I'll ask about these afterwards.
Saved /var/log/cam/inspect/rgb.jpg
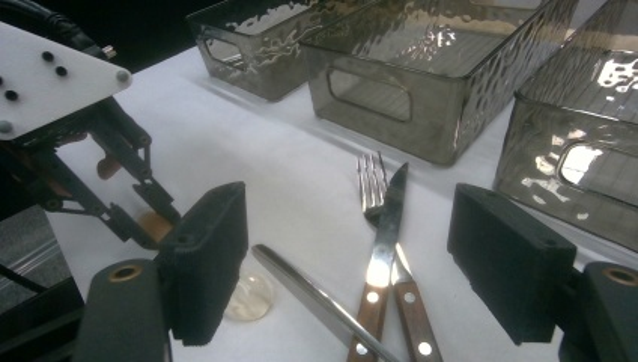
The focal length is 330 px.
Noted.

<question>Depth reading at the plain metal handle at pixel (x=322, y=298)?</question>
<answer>185 mm</answer>
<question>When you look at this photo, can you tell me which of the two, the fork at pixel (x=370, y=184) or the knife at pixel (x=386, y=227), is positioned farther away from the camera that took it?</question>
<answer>the fork</answer>
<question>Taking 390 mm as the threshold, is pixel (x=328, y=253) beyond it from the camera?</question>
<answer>no</answer>
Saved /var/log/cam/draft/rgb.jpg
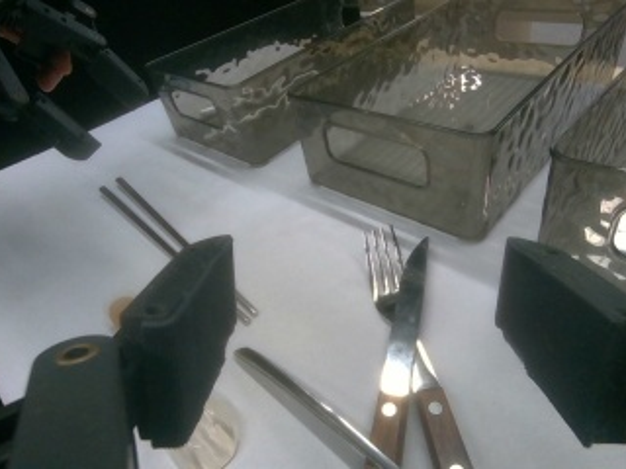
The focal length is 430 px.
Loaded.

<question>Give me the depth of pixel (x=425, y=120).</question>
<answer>392 mm</answer>
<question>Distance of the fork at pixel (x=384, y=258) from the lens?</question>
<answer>266 mm</answer>
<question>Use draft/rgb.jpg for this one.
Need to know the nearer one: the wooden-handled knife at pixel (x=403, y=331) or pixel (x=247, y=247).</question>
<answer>the wooden-handled knife at pixel (x=403, y=331)</answer>
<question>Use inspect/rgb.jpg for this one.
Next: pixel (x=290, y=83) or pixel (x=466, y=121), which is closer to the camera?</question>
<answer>pixel (x=466, y=121)</answer>
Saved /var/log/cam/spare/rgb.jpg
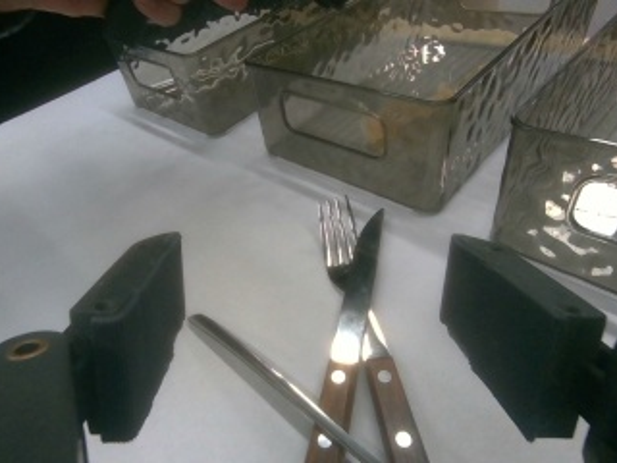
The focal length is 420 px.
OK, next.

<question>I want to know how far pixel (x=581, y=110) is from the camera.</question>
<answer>283 mm</answer>
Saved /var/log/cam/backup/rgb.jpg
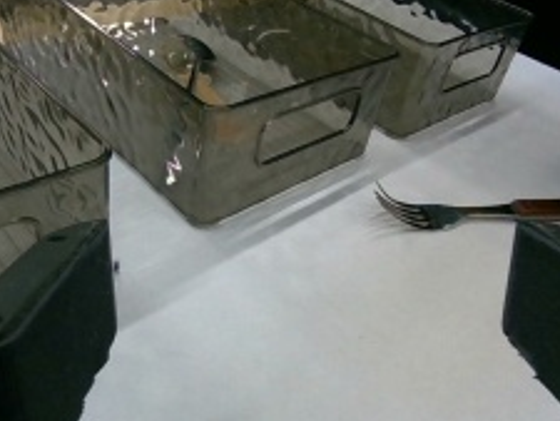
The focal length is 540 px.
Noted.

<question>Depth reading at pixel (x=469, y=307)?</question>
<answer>287 mm</answer>
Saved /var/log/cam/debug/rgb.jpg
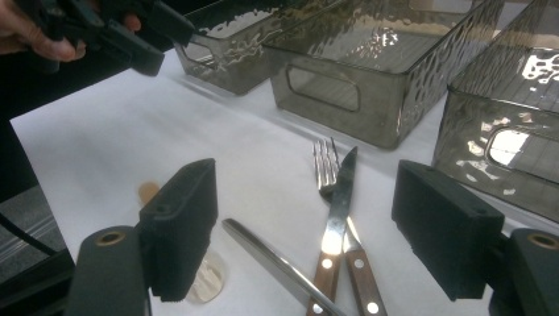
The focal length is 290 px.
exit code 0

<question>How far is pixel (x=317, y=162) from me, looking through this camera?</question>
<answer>261 mm</answer>
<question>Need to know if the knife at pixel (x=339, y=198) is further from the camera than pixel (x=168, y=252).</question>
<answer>yes</answer>
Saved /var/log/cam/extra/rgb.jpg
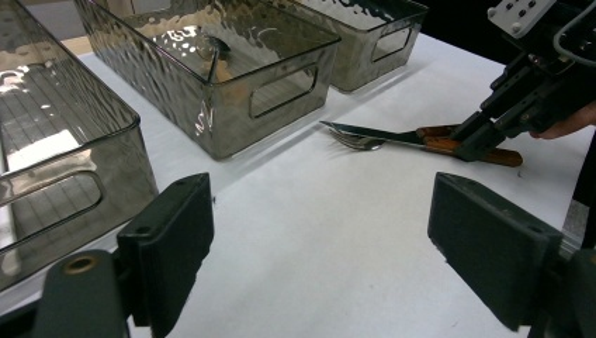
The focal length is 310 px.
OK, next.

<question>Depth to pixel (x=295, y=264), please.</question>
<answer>209 mm</answer>
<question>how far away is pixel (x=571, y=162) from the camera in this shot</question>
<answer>324 mm</answer>
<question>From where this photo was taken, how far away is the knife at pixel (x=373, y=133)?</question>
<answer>312 mm</answer>
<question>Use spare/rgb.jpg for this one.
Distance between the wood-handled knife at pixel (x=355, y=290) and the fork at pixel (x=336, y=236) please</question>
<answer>50 mm</answer>
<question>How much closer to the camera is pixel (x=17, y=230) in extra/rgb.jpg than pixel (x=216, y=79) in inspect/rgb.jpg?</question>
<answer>241 mm</answer>
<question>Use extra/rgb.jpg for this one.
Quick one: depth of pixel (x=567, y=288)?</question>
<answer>60 mm</answer>
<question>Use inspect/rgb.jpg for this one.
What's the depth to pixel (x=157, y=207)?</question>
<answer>227 mm</answer>
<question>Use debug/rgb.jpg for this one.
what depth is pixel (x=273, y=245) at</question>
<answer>208 mm</answer>
